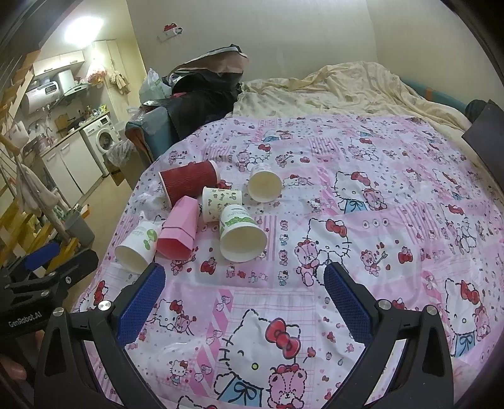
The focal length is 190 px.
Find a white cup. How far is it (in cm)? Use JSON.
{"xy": [242, 239], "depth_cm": 28.4}
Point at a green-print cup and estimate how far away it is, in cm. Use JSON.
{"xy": [135, 253], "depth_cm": 26.7}
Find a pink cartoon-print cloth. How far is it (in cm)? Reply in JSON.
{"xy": [378, 196], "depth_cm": 33.5}
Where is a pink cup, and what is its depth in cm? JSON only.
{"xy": [175, 240], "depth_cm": 29.7}
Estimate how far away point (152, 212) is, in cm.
42.6
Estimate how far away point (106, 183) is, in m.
2.018
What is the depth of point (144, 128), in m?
0.504
